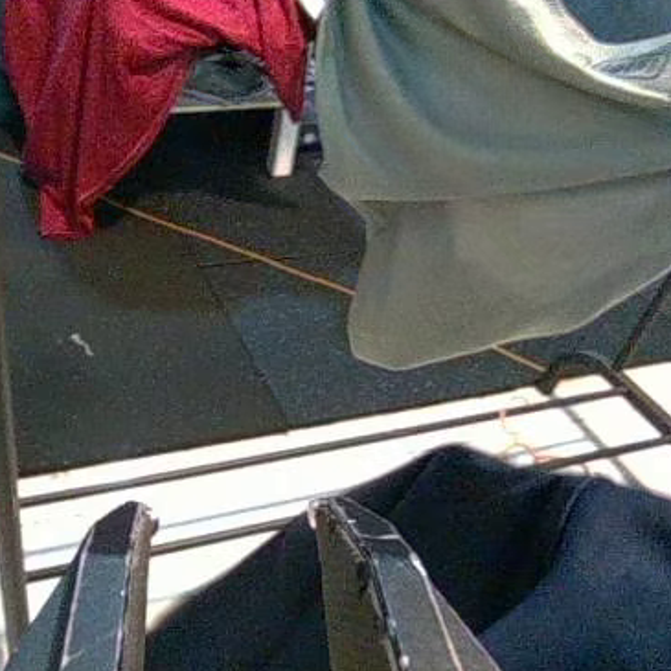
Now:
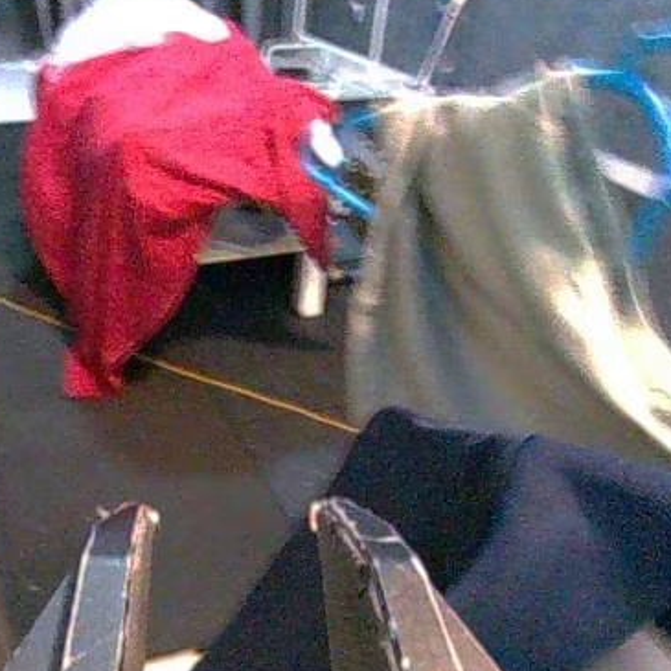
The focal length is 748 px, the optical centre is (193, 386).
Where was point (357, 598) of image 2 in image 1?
on the gripper
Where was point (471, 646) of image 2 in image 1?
on the gripper
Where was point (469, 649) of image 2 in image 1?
on the gripper
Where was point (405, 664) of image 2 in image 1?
on the gripper
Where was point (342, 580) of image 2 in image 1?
on the gripper
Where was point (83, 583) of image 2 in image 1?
on the gripper
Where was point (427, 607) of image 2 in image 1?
on the gripper
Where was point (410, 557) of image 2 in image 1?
on the gripper
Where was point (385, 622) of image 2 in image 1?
on the gripper
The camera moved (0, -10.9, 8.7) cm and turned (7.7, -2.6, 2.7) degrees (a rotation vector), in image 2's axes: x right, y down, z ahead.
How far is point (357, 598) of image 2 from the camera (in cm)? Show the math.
Match in image 1: it moves with the camera, so can't triangulate
Depth by eye ≈ 9.2 cm
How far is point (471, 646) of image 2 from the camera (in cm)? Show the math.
Match in image 1: it moves with the camera, so can't triangulate
Depth by eye ≈ 7.8 cm
